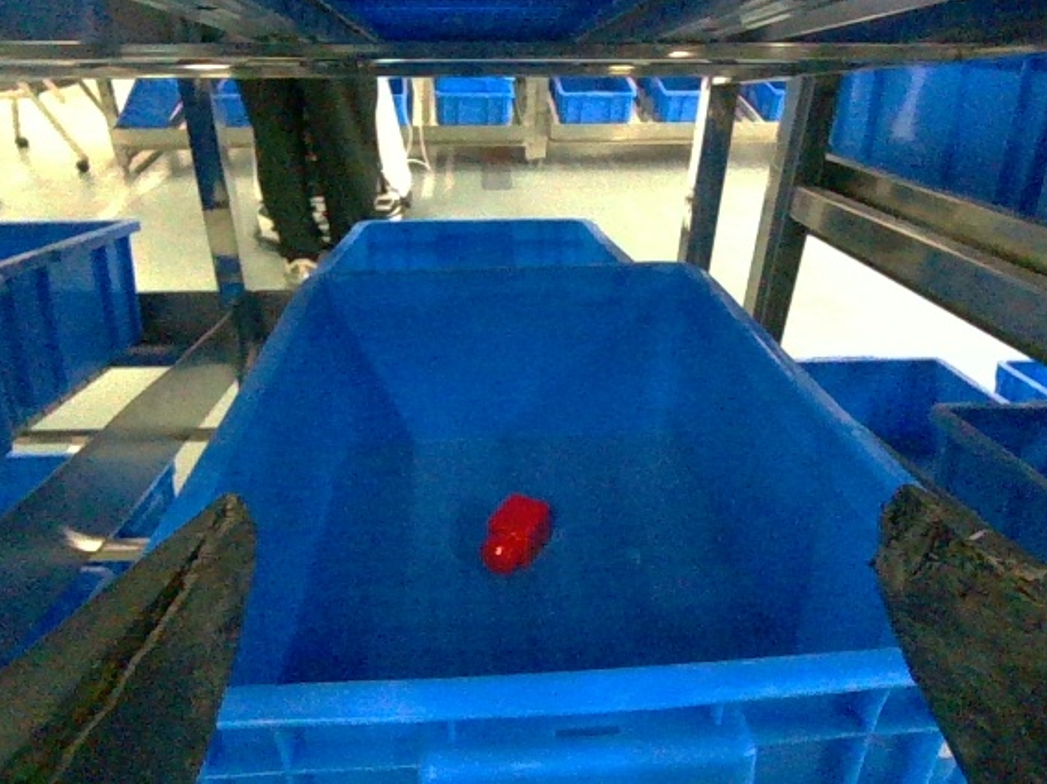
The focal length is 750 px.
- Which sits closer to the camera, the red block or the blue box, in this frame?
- the blue box
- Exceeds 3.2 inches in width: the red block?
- no
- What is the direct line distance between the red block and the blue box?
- approximately 11.9 inches
